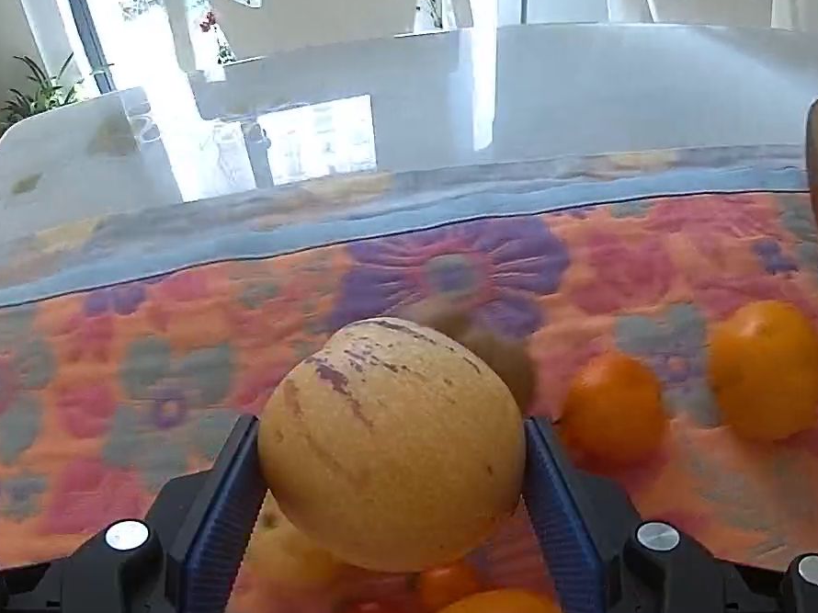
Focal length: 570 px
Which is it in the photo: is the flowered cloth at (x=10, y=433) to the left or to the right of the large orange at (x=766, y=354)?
left
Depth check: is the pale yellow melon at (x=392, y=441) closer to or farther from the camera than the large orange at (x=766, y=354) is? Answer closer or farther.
closer
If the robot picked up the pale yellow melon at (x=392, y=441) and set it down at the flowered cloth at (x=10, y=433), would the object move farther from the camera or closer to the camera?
farther
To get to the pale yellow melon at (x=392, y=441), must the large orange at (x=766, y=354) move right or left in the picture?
left
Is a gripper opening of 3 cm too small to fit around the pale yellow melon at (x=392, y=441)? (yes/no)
yes
